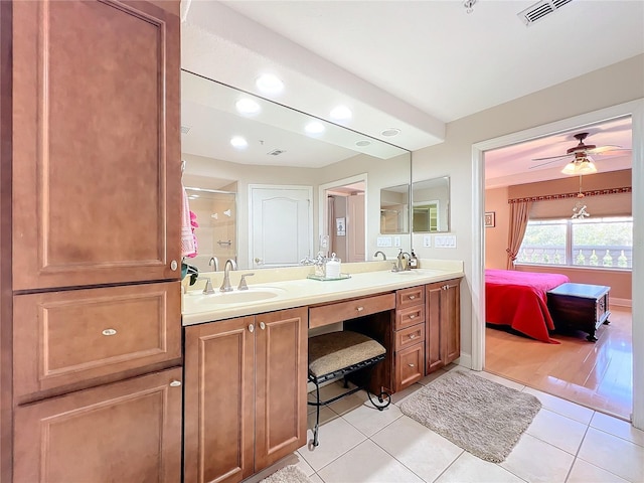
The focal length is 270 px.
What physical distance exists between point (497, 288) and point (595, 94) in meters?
2.34

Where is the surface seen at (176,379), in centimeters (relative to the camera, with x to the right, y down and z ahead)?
(-55, 52, 103)

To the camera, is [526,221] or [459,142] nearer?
[459,142]

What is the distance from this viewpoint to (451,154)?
260 centimetres

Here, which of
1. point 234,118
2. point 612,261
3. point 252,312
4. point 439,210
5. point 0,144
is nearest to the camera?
point 0,144

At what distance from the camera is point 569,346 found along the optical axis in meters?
2.96

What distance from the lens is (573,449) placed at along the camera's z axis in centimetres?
151

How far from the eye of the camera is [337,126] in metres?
2.26

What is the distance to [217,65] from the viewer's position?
1464mm

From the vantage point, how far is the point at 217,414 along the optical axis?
1129 millimetres

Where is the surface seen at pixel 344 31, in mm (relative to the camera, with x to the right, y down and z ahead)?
(124, -1145, 1479)

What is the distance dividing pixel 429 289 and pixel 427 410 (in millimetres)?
837

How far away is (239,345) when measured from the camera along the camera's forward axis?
3.88ft

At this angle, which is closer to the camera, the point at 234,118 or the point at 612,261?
the point at 234,118

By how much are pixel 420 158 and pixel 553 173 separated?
394 cm

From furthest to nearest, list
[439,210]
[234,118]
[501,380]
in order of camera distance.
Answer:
1. [439,210]
2. [501,380]
3. [234,118]

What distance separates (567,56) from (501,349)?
2.62m

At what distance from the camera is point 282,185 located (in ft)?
7.15

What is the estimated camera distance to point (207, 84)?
159cm

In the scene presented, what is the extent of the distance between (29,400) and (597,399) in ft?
10.4

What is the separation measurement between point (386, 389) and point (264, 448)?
3.27 feet

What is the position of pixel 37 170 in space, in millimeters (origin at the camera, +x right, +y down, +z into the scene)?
(-854, -213, 813)

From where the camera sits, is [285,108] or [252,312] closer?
[252,312]
